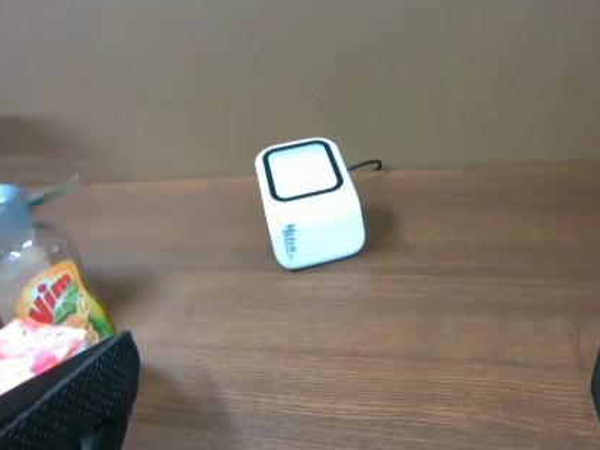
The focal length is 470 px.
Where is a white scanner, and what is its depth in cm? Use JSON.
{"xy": [306, 185], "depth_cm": 46.2}
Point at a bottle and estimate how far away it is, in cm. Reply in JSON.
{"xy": [25, 265], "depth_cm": 28.5}
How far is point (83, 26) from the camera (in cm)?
61.5
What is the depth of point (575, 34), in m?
0.53
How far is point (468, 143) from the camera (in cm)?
61.0
